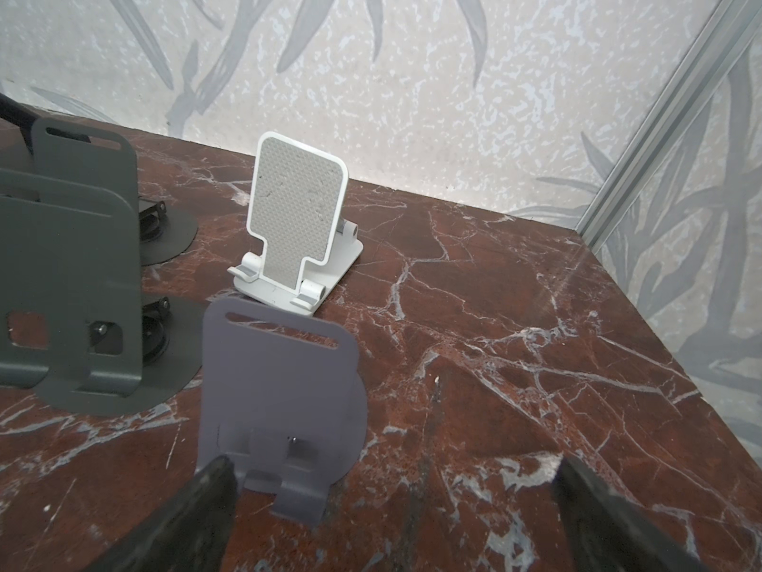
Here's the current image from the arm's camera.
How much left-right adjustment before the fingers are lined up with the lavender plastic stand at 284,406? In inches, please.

1.7 inches to the left

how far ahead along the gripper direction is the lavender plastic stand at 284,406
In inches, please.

1.5 inches

